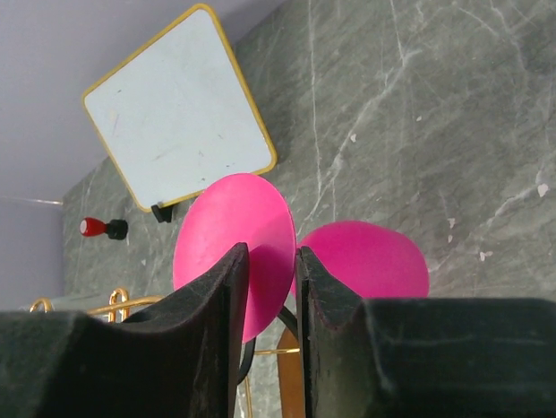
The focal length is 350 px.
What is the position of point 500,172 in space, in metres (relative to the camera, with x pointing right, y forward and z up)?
(0.204, 0.315, 0.033)

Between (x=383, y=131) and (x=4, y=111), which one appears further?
(x=4, y=111)

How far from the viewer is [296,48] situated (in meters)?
0.486

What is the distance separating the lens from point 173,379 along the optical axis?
0.058m

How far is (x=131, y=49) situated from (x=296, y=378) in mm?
513

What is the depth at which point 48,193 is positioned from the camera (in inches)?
34.11

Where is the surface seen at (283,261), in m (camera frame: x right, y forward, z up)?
(0.002, 0.145, -0.022)

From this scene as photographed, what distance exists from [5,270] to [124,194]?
33.9 centimetres

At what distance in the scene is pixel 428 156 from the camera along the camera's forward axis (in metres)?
0.357

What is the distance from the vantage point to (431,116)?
0.361 m

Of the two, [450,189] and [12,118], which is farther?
[12,118]

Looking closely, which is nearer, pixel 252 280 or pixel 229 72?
pixel 252 280

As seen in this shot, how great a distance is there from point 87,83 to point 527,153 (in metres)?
0.615

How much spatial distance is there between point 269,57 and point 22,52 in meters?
0.343

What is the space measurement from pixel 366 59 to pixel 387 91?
0.177 ft

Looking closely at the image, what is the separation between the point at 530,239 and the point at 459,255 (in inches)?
2.29

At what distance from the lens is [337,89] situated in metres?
0.435

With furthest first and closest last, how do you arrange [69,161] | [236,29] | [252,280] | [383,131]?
[69,161] → [236,29] → [383,131] → [252,280]

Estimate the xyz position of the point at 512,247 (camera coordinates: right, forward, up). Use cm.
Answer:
(20.6, 30.1, -3.3)

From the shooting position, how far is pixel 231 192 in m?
0.166

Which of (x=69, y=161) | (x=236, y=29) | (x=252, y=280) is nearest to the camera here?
(x=252, y=280)

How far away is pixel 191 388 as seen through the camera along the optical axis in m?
0.067

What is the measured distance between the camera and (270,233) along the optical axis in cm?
15.0
